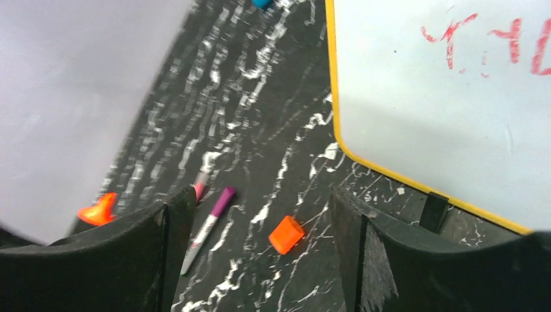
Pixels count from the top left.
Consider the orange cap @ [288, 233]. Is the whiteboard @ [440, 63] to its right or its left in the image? right
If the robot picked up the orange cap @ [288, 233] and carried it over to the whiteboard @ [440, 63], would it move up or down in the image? up
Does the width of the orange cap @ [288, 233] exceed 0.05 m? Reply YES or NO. NO
